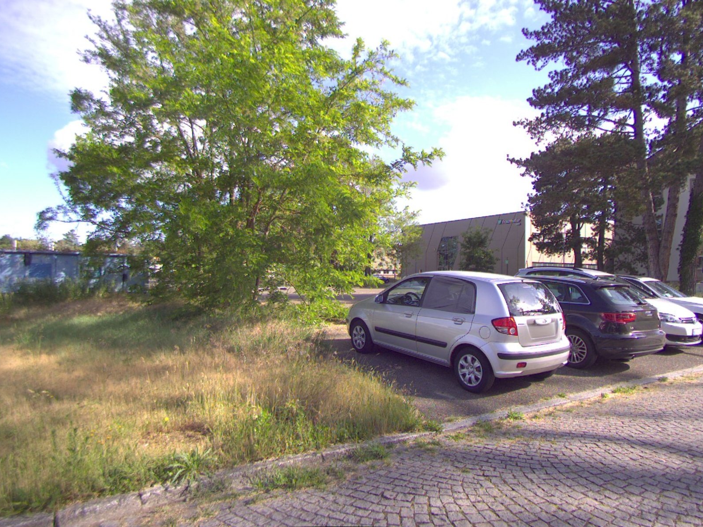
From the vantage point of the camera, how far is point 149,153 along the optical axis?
9179 mm

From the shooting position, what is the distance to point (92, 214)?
41.8 ft

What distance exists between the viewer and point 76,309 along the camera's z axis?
1048 centimetres

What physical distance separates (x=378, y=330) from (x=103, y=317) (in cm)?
592

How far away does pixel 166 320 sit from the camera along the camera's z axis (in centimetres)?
890

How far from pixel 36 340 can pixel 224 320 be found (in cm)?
316

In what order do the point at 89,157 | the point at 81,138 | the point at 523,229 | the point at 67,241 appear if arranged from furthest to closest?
1. the point at 523,229
2. the point at 67,241
3. the point at 89,157
4. the point at 81,138

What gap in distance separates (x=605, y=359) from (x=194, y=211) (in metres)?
7.48

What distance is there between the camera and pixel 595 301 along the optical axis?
696 centimetres

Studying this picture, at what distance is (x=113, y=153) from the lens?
998 centimetres

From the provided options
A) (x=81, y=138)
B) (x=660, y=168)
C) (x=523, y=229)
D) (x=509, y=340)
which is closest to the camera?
(x=509, y=340)

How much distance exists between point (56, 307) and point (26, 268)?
4340mm

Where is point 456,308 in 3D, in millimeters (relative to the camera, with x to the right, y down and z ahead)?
(1414, 581, 5853)

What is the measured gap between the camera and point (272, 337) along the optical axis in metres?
7.25

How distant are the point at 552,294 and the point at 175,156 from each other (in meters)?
9.61

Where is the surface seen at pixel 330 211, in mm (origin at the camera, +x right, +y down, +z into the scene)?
(-453, -1046, 9101)

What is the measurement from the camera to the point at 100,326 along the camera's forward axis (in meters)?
8.50

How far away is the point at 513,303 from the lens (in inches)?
244

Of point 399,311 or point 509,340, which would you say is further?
point 399,311

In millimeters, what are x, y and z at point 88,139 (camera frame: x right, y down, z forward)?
(-4705, -2124, 7643)

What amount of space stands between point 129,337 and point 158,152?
4.06m

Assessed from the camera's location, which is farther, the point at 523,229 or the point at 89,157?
the point at 523,229

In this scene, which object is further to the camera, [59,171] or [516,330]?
[59,171]
